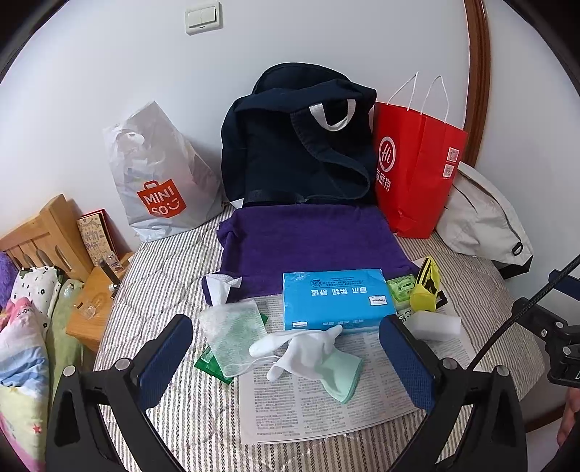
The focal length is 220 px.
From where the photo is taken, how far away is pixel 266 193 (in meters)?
0.48

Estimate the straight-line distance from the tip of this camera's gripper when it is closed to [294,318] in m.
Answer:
0.15

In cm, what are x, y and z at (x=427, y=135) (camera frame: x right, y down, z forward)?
(25.9, -21.4, 30.6)

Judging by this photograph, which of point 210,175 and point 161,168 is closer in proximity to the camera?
point 161,168

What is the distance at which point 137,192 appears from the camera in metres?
0.38

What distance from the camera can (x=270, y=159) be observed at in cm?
51.3

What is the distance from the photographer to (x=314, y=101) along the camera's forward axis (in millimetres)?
336

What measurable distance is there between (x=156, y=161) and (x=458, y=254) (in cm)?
68.8

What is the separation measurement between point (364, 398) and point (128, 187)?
0.56 m

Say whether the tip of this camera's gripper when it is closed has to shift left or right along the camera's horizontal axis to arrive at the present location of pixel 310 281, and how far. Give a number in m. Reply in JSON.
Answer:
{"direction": "right", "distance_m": 0.034}

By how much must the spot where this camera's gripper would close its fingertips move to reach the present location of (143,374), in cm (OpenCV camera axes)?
(-5.1, 0.9, -7.2)

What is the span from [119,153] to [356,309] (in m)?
0.48

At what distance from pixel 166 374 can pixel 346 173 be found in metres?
0.52

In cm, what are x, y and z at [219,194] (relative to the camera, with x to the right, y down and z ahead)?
(-17.2, -14.8, 53.7)

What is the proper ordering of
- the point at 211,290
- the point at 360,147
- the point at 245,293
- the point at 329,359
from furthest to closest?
the point at 360,147, the point at 245,293, the point at 211,290, the point at 329,359

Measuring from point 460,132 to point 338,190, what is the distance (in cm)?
32.1

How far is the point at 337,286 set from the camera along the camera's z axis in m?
0.30

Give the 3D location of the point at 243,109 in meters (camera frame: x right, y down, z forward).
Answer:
(-0.090, -0.296, 0.390)

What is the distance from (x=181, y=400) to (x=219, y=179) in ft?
1.71

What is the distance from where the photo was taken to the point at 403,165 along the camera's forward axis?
1.259 feet

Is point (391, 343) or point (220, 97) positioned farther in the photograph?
point (220, 97)

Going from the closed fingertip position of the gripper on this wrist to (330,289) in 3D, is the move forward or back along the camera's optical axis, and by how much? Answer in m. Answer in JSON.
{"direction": "forward", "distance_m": 0.172}

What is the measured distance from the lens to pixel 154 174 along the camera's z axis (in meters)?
0.35

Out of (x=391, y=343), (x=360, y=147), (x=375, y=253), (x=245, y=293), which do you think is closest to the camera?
(x=391, y=343)

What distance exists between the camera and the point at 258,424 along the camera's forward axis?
8.47 inches

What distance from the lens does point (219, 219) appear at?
536 millimetres
